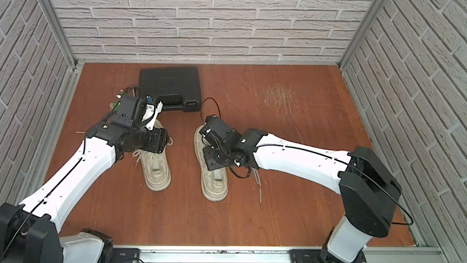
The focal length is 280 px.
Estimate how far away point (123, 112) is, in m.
0.645
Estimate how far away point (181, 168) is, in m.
0.929
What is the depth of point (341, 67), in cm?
125.6
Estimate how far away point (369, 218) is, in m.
0.456
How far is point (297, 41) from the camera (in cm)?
118.6
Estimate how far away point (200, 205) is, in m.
0.858
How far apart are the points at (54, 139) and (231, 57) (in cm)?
77.7
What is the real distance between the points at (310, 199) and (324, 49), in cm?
65.1
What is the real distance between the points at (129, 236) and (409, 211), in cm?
86.1
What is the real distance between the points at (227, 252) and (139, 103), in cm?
48.7
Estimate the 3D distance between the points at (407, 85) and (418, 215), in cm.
39.3
